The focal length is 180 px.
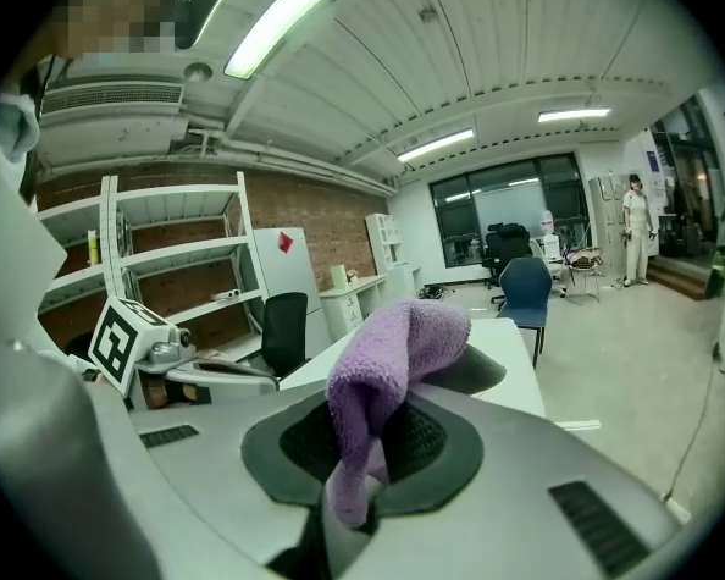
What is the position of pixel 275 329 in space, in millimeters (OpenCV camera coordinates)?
(-567, 255, 1126)

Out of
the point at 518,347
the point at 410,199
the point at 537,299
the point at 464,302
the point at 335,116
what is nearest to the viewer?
the point at 518,347

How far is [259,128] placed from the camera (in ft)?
5.48

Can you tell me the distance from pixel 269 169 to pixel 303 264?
1563mm

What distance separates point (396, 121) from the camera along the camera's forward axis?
2.13m

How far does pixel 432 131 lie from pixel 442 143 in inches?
18.42

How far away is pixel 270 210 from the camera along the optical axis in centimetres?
219.1

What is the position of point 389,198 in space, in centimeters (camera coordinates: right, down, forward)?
(73.8, -248.7, 464.3)

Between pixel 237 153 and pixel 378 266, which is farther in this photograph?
pixel 378 266

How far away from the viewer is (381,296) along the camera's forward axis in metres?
3.12

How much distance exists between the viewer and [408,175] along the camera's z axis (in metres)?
4.13

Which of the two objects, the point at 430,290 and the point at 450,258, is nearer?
the point at 430,290

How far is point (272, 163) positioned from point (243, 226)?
1163 millimetres

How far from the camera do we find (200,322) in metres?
1.47

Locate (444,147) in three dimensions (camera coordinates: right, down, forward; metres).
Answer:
(1.682, -2.939, 3.002)

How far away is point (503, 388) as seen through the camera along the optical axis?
0.964 feet

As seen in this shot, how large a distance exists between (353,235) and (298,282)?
2.06 meters

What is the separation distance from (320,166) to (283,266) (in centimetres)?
191.4

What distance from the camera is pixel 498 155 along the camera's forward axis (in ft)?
9.47

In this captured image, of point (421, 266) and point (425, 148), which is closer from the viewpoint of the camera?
point (425, 148)

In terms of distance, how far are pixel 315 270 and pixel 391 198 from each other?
3.23 m

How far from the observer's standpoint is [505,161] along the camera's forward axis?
3.00 m

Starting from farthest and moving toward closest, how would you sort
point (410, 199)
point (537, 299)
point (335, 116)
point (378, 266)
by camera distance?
point (410, 199) → point (378, 266) → point (335, 116) → point (537, 299)
